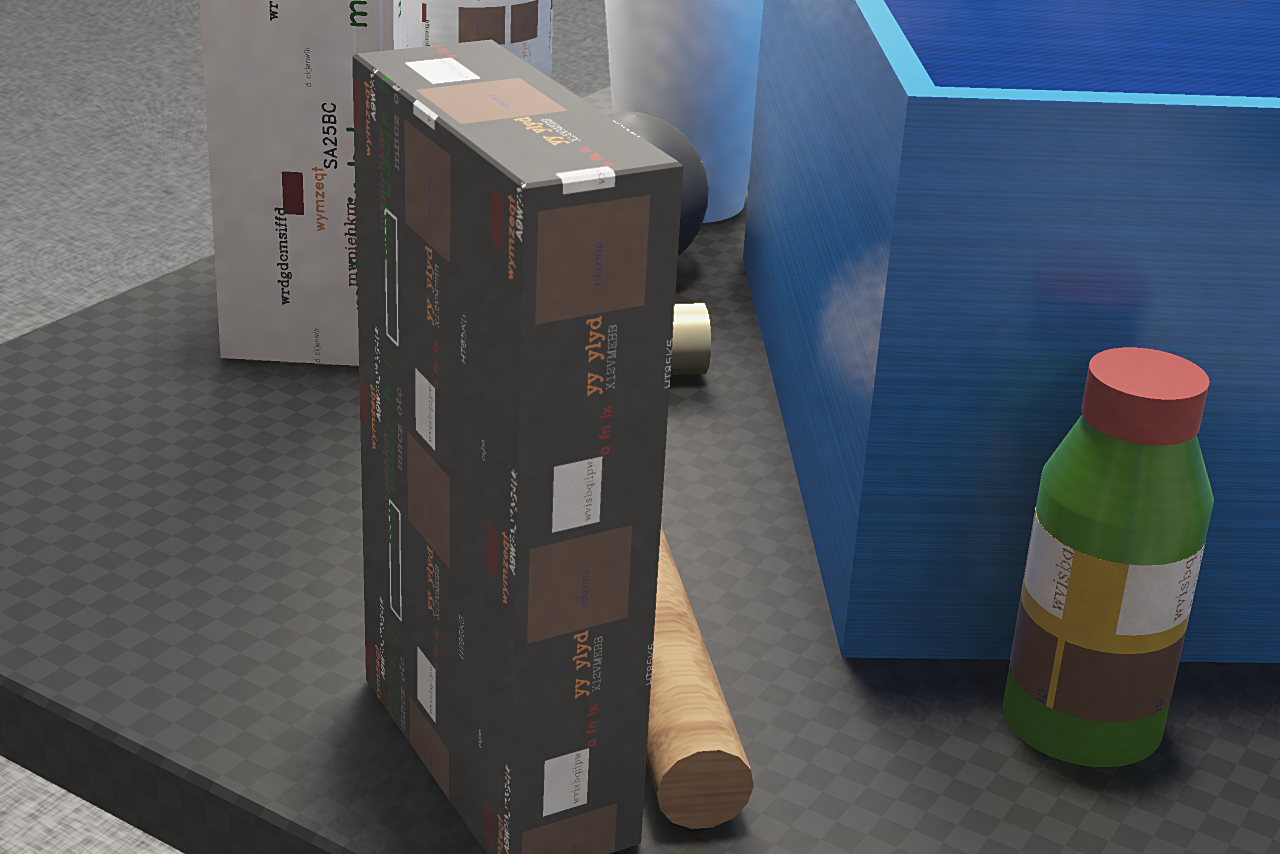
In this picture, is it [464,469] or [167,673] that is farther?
[167,673]

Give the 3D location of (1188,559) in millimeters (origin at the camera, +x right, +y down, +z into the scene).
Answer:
(141, 34, 491)

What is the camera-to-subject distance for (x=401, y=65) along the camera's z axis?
0.443 m

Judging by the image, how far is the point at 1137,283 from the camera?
19.88 inches

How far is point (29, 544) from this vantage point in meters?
0.589

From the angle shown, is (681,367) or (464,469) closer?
(464,469)

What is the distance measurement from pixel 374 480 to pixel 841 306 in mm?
157

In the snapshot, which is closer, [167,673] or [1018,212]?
[1018,212]

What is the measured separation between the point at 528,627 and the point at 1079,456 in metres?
0.155

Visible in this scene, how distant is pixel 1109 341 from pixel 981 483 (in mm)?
53

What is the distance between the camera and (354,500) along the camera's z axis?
62.3 cm

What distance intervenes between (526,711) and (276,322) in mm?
302

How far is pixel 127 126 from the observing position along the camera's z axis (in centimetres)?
345.1

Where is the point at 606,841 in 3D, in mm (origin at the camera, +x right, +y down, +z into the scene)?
(-8, 103, 471)

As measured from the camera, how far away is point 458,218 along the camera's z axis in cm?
41.1

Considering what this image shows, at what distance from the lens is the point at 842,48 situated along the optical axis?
577mm

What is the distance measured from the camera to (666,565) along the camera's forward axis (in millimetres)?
552
